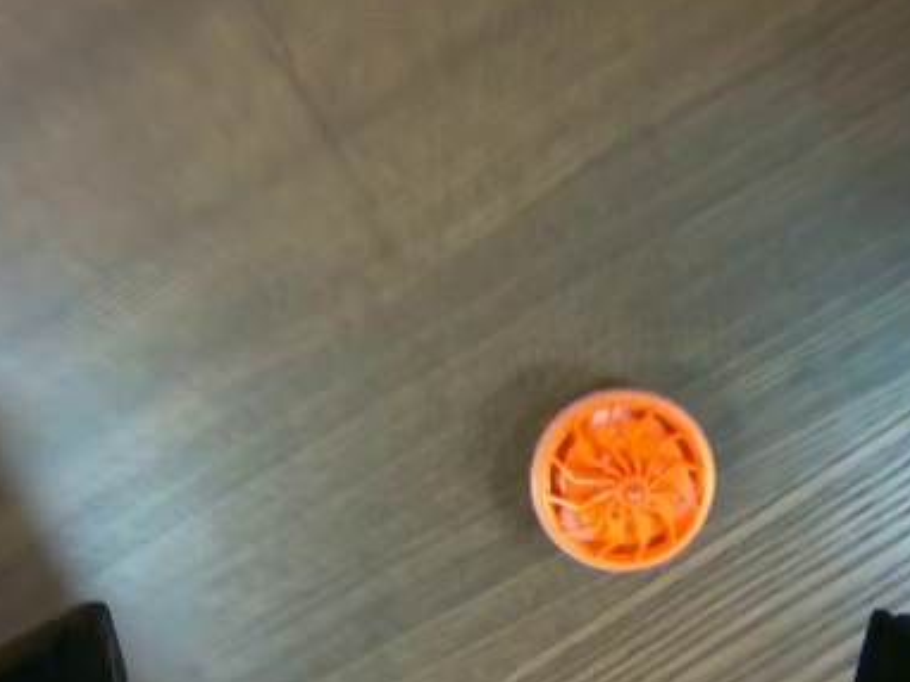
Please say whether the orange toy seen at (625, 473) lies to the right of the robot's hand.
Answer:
Yes.
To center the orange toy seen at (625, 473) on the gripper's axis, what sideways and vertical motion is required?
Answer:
3.2 centimeters right, then 4.8 centimeters down.
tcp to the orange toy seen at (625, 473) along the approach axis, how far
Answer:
11.3 centimeters forward.
